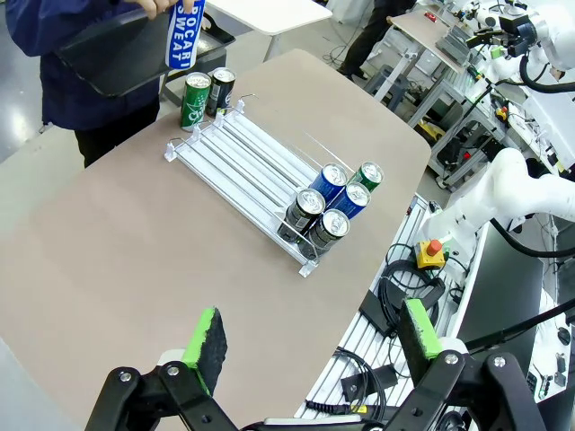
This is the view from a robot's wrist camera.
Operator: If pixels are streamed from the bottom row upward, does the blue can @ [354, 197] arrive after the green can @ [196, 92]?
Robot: no
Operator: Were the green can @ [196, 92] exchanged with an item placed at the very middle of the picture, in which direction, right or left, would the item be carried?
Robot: left
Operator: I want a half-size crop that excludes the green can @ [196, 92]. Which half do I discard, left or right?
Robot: left
